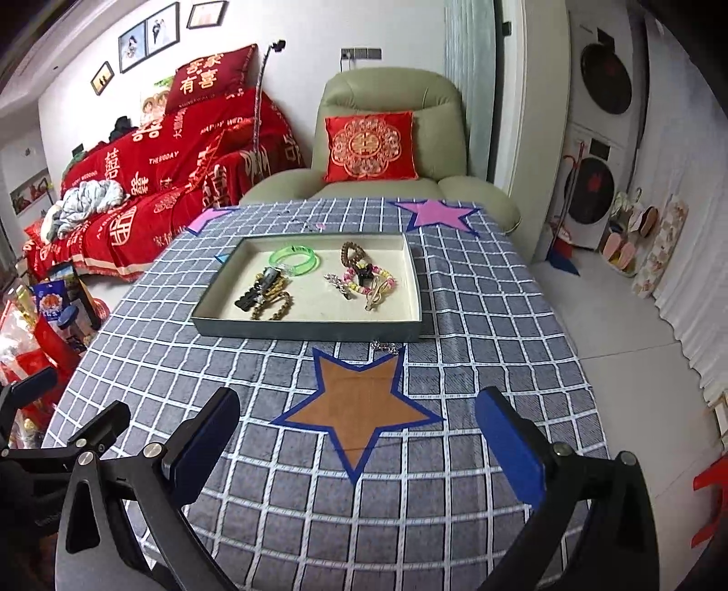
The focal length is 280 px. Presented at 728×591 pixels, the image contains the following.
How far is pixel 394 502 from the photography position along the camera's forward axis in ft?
0.643

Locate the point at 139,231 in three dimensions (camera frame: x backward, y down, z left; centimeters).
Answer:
(-111.8, -42.5, 115.5)

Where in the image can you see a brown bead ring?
(353, 250)

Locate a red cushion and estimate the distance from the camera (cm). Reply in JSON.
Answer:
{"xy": [371, 148], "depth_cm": 106.7}

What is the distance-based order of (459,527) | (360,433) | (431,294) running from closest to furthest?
(459,527), (360,433), (431,294)

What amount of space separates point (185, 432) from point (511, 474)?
10.8 centimetres

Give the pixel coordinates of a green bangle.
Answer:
(295, 260)

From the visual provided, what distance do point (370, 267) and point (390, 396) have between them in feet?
0.652

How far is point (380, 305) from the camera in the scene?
372 mm

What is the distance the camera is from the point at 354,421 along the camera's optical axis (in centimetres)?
25.7

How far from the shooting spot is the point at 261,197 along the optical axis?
89.0cm

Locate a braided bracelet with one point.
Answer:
(274, 308)

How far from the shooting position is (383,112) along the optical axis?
113.2 cm

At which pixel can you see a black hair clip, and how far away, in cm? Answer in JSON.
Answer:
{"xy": [256, 287], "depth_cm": 39.5}

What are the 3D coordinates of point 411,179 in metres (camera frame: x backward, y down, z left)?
(-1.087, -0.561, -0.235)

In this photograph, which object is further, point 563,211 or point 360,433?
point 563,211

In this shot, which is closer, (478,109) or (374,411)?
(374,411)

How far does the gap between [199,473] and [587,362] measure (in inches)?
54.49

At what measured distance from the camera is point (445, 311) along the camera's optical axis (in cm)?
36.1

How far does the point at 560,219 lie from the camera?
50.12 inches

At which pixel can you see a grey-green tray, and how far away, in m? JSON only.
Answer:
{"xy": [310, 330], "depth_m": 0.317}

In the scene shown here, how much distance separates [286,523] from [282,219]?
1.885ft

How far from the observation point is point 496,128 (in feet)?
3.500
